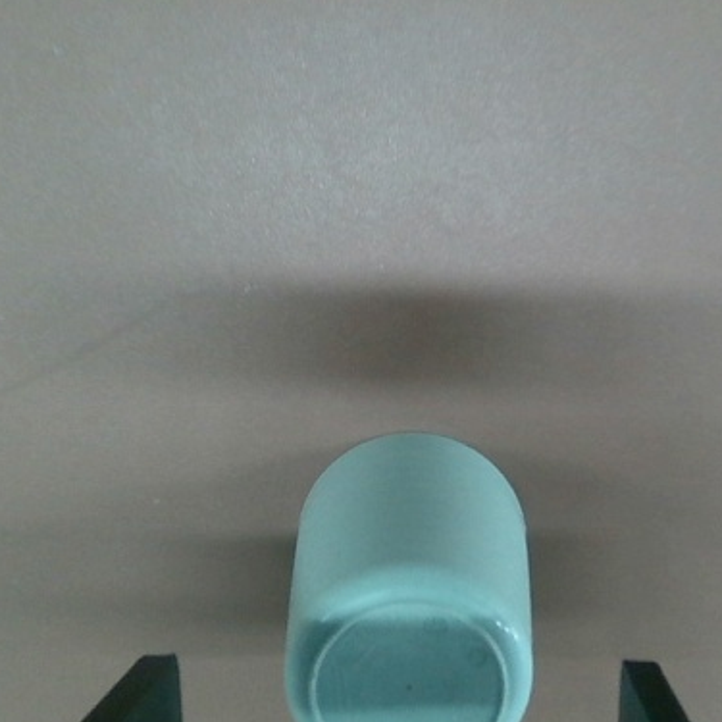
Find the gripper displacement, left-right and up-down in the camera view, that aligns it with the mint green cup at (407, 636). Answer in centimetres. No need to be exact. Answer: left: 0 centimetres, up: 1 centimetre
Find the depth of the mint green cup at (407, 636). Answer in centimetres. No need to be exact. Answer: 16 centimetres
